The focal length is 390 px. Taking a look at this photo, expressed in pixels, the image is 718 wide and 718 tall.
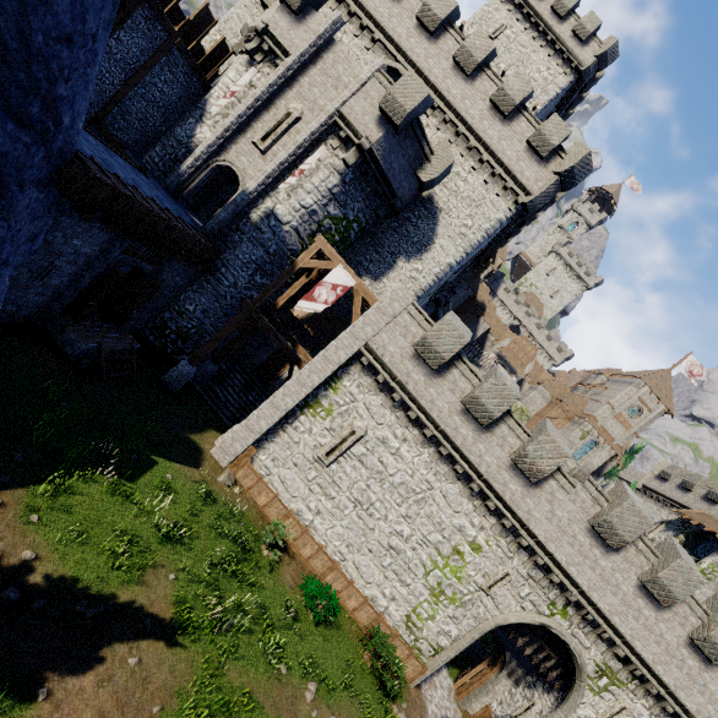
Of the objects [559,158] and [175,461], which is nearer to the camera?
[175,461]

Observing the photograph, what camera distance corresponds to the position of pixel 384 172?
1924cm

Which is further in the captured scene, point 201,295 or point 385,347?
point 201,295

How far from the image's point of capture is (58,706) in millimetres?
6789

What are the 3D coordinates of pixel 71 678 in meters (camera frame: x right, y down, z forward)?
(-5.56, 6.18, 7.25)

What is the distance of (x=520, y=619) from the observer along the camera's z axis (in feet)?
53.8

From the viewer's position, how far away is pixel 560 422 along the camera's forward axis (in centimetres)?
5865

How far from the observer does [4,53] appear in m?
7.24

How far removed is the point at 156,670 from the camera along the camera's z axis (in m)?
8.61

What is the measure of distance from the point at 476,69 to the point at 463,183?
19.0 ft

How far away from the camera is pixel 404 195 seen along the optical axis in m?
20.4

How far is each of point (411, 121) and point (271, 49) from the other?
7333 mm

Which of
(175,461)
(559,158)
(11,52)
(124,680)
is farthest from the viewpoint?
(559,158)

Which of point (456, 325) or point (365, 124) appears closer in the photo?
point (456, 325)

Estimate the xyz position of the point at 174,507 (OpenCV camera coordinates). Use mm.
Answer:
(-6049, 4885, 12540)

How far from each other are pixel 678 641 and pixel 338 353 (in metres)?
18.0

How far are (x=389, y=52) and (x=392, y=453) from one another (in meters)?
21.9

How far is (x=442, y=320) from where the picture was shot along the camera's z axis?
51.2 feet

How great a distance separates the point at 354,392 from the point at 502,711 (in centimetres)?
1711

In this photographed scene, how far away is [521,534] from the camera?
16218mm

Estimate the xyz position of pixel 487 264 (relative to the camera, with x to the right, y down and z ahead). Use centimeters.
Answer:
(976, -722, 3050)

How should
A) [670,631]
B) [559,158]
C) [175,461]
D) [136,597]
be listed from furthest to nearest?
[559,158], [670,631], [175,461], [136,597]

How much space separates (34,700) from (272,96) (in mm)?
22190
